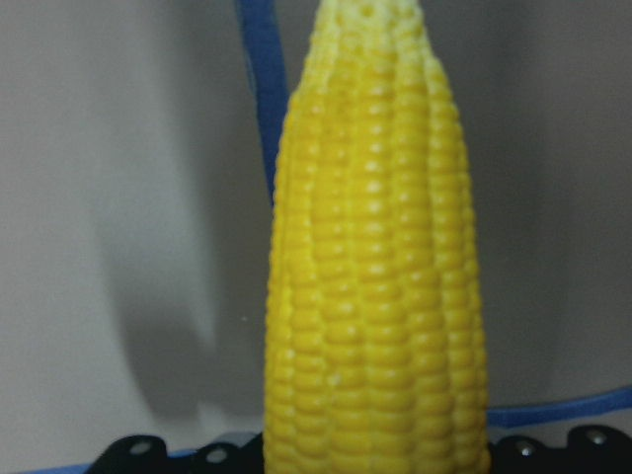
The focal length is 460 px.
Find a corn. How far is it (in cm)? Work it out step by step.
Pixel: (376, 374)
Opposite edges: (273, 237), (474, 237)
Span in pixels = 474 - 273 = 201 px
Actual span: about 4.3 cm
Distance from the camera = focal length * actual span / span in pixels = 460 * 4.3 / 201 = 9.8 cm
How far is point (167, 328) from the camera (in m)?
0.14
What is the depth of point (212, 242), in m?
0.14
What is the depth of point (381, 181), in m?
0.09
